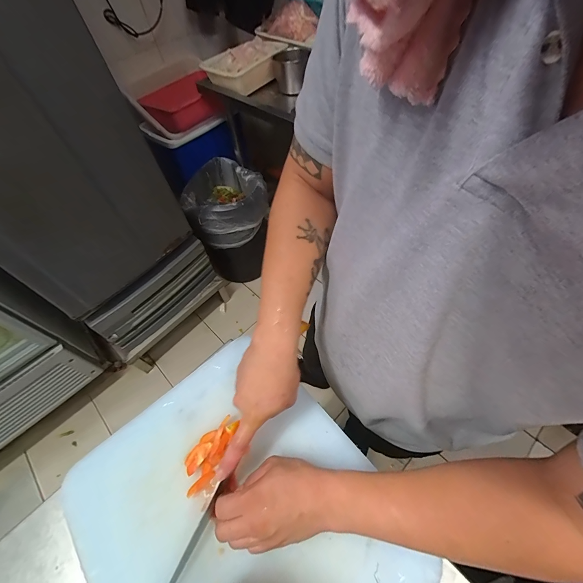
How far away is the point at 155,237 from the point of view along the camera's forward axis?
1.02 metres

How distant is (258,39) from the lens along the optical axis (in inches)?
45.36

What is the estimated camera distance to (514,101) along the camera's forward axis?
0.14 meters

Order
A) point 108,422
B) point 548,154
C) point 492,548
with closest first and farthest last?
point 548,154 < point 492,548 < point 108,422

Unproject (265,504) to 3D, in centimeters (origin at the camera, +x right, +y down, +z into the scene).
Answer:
(-2.8, 23.3, 31.6)

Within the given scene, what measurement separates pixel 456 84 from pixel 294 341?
271 millimetres

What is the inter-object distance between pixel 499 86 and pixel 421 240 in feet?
0.30

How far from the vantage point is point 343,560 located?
33.2 centimetres

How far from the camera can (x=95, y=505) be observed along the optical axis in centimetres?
37.2

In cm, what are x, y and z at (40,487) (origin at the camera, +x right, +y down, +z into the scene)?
(-95.7, 74.5, 109.8)

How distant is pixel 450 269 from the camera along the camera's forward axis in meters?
0.20

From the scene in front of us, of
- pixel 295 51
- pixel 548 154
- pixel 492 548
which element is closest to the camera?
pixel 548 154

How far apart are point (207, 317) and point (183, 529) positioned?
1181 mm

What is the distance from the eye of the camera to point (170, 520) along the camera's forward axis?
0.37 m

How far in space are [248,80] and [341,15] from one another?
1070 millimetres

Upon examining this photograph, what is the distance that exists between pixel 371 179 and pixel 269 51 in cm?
120.3

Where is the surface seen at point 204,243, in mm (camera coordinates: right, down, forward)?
(-383, -213, 1272)

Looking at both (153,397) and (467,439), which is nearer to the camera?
(467,439)

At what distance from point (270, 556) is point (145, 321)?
1.08 m

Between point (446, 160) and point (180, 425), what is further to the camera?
point (180, 425)

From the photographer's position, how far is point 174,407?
44.2cm

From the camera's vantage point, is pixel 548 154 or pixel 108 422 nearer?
pixel 548 154

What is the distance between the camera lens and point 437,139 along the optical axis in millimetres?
174
